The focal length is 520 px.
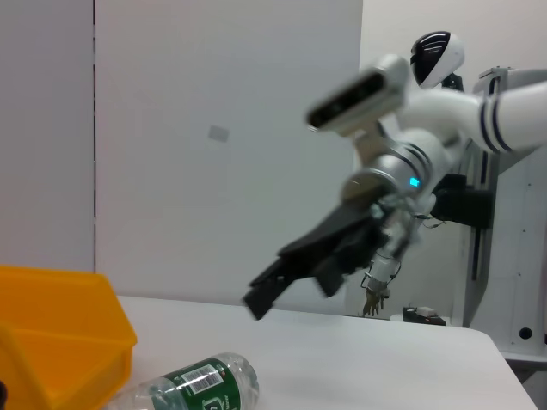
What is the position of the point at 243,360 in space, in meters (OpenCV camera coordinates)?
(-0.027, 0.142, 0.478)

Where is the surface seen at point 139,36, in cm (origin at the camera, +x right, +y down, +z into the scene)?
(-20.3, -25.6, 80.0)

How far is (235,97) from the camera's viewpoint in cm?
79.0

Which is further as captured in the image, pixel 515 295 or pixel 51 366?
pixel 515 295

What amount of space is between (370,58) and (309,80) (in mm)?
1810

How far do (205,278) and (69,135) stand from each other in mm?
303

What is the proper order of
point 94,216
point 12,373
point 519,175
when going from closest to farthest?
point 12,373
point 94,216
point 519,175

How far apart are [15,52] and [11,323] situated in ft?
1.52

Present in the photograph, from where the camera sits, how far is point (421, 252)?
2.53 meters

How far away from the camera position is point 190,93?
0.80 metres

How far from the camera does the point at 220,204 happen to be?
0.81 meters

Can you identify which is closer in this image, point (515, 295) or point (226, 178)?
point (226, 178)

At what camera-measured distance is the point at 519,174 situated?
1876 mm

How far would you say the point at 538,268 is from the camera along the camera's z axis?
75.85 inches

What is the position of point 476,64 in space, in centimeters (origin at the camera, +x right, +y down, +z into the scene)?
(91.1, -63.2, 239.9)

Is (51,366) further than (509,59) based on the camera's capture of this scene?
No

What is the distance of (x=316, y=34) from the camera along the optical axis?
763 mm

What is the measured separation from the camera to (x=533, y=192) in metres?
1.88

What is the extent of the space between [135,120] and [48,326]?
395 mm

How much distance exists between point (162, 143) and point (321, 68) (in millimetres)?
267

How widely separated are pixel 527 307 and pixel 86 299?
6.086 feet

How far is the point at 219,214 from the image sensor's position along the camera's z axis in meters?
0.81

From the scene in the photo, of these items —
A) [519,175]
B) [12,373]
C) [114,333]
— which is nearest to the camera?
[12,373]
